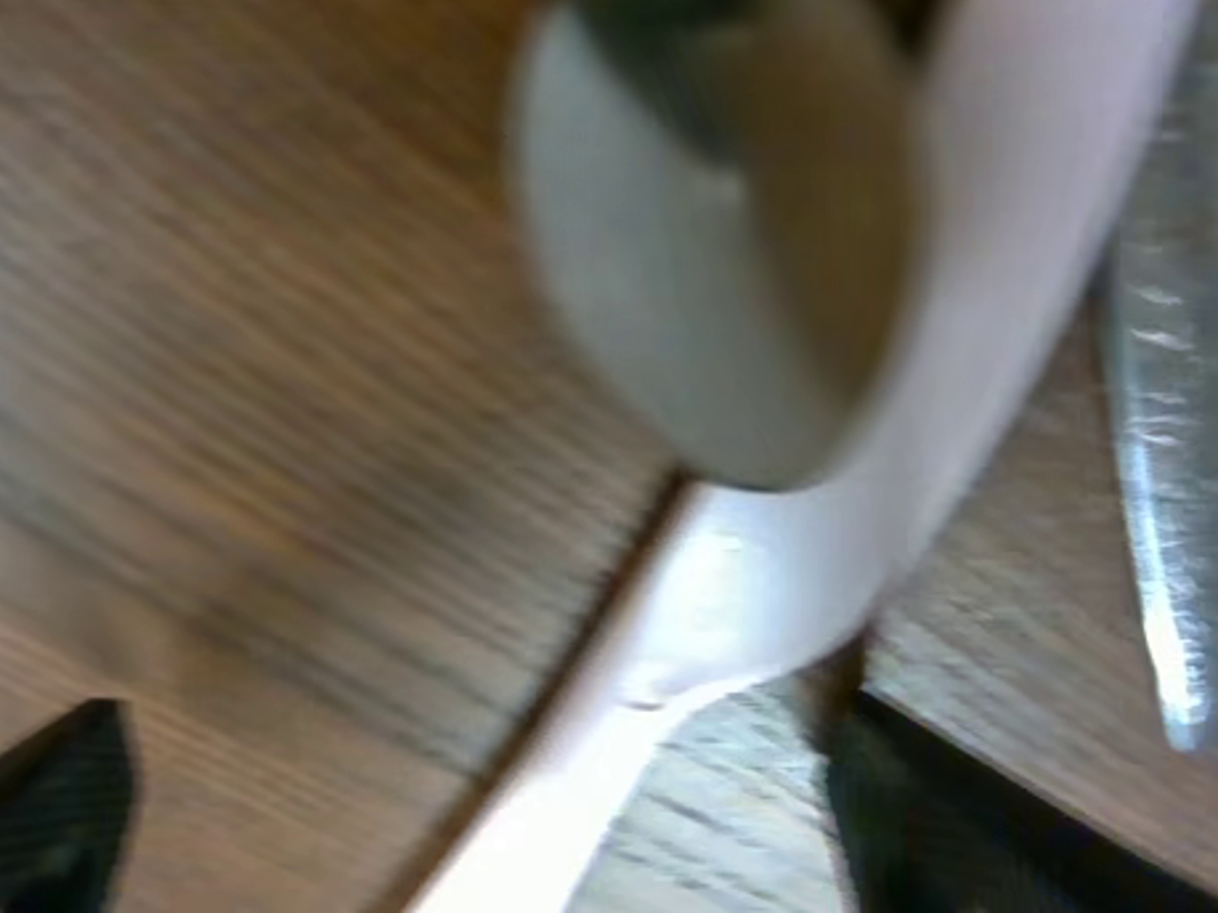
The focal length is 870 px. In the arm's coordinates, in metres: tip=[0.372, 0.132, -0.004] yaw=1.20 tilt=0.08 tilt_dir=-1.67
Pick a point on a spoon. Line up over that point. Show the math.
Spoon: pixel (768, 571)
Where the gripper would land: (480, 708)
Gap right in the image ≈ 0.029 m
Gap up in the image ≈ 0.022 m
Image right, in the arm's axes = (cos(yaw), sin(yaw)) = (cos(1.20), sin(1.20)) = (0.362, 0.932)
Image up, in the arm's axes = (-sin(yaw), cos(yaw)) = (-0.932, 0.362)
Move = gap right * image right + gap up * image up = 0.029 * (0.362, 0.932) + 0.022 * (-0.932, 0.362) = (-0.010, 0.035) m
New position = tip + move = (0.372, 0.132) + (-0.010, 0.035) = (0.362, 0.167) m
Length of the move = sqrt((-0.010)^2 + 0.035^2) = 0.036 m
Already lined up (within 0.02 m)? 0.036 >= 0.02, so no
